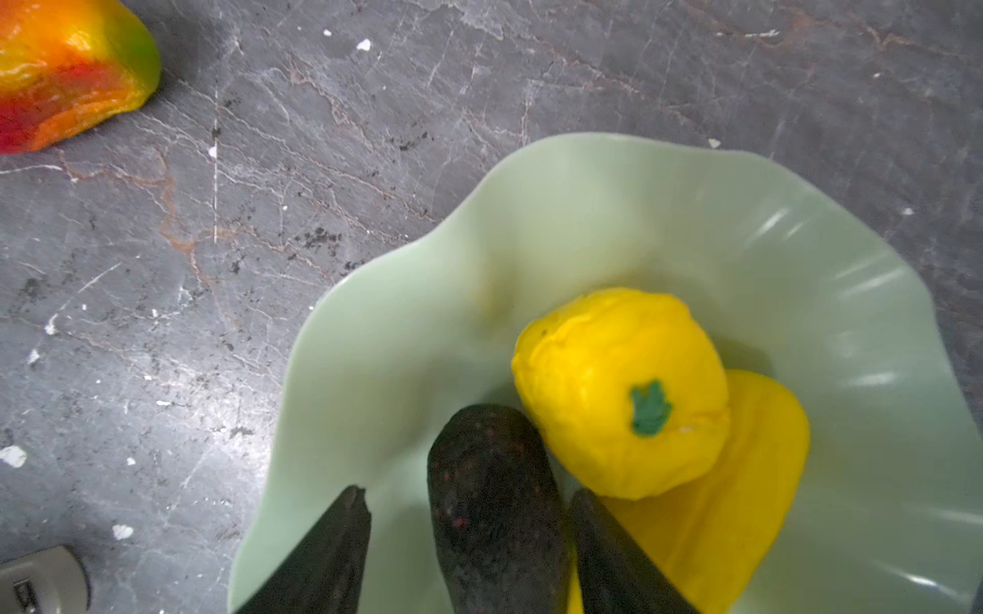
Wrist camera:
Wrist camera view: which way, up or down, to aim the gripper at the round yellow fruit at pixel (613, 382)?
Up.

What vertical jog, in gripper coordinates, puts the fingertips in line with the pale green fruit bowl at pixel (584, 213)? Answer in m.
Up: 0.062 meters.

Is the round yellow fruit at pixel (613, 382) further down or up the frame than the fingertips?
Up.

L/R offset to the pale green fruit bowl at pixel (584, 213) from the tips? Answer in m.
Right: 0.036 meters.

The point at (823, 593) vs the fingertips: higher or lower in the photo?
Lower.

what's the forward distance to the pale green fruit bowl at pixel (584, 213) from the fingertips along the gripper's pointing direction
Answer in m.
0.049 meters.

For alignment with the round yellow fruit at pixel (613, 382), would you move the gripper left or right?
Right.

